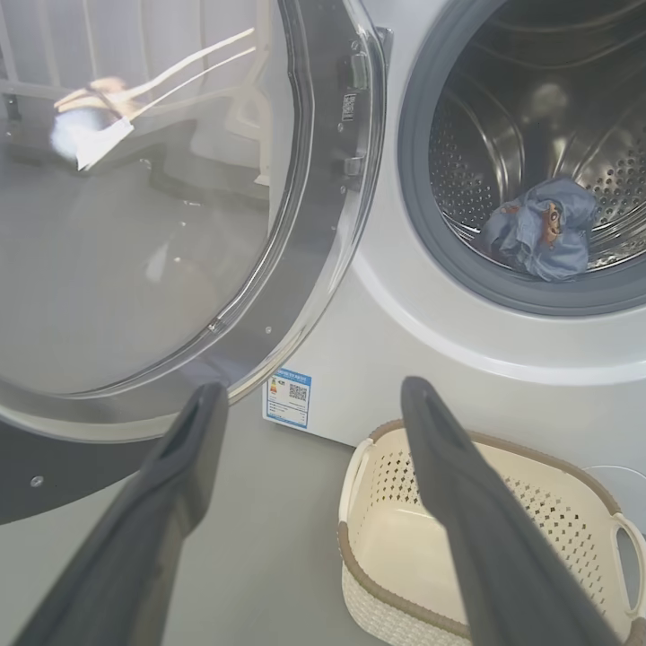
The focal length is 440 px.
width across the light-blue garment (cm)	10.2
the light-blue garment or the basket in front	basket
